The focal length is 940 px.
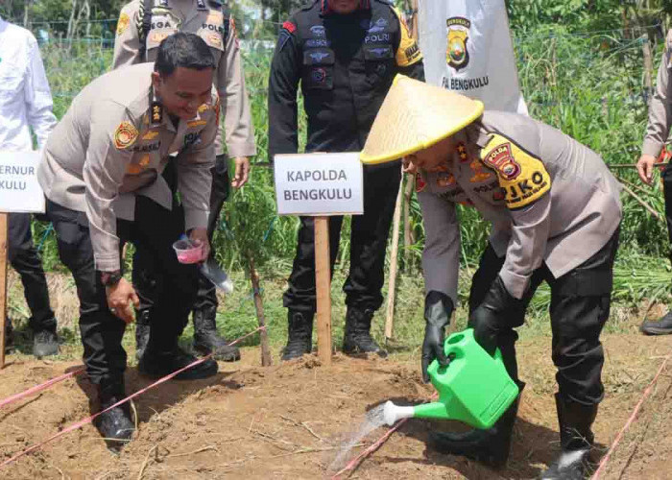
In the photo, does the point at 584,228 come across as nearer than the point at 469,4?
Yes

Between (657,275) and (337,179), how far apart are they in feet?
10.1

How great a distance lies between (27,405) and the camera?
179 inches

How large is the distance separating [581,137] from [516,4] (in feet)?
21.7

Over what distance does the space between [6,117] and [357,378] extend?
2611 mm

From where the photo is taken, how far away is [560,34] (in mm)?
8758

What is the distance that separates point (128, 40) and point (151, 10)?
0.68ft

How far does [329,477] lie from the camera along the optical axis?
387 cm

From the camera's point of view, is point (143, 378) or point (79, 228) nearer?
point (79, 228)

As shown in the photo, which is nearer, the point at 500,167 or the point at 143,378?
the point at 500,167

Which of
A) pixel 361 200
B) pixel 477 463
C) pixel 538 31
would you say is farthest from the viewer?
pixel 538 31

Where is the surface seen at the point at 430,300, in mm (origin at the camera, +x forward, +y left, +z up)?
(3869, -390, -247)

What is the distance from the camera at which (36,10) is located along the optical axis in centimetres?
2527

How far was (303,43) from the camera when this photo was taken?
508 centimetres

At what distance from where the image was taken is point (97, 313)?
4.20 m

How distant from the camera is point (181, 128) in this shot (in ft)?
13.5

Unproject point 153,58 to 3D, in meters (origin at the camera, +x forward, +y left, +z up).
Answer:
(5.08, 0.99, 0.98)

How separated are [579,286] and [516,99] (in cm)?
236

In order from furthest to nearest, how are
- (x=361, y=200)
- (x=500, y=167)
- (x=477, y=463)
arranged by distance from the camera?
1. (x=361, y=200)
2. (x=477, y=463)
3. (x=500, y=167)

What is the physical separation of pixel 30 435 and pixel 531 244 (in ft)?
8.01

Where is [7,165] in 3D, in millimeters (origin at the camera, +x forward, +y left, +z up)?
(5219, 1827, 413)

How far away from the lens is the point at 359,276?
5324 mm

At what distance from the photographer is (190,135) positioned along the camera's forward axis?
426 centimetres
